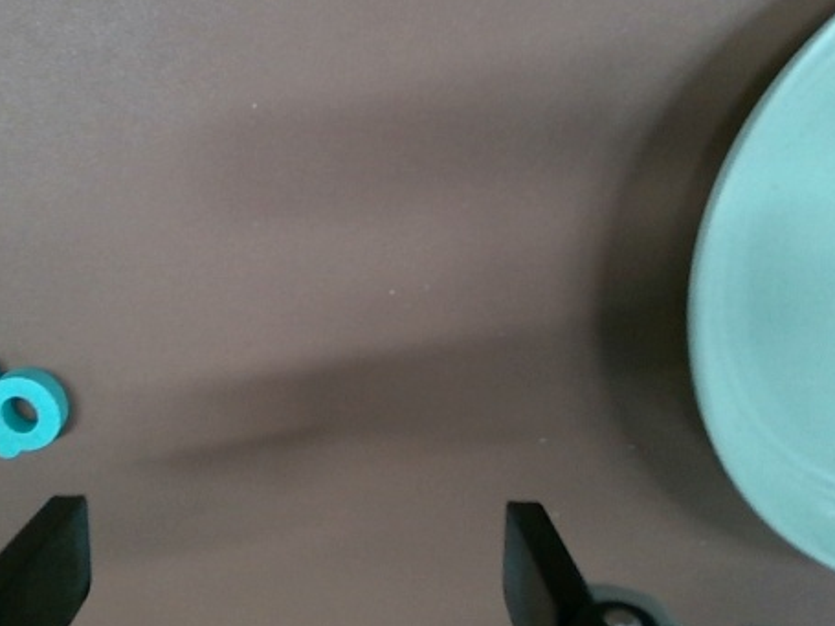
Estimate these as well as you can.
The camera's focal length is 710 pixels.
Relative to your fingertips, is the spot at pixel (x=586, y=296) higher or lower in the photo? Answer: higher
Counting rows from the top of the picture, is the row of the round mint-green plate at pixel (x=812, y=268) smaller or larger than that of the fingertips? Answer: smaller
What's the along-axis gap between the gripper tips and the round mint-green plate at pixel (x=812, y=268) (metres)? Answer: 0.049
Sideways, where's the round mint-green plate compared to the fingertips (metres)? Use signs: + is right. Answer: 0.148
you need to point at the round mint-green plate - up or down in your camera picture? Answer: up
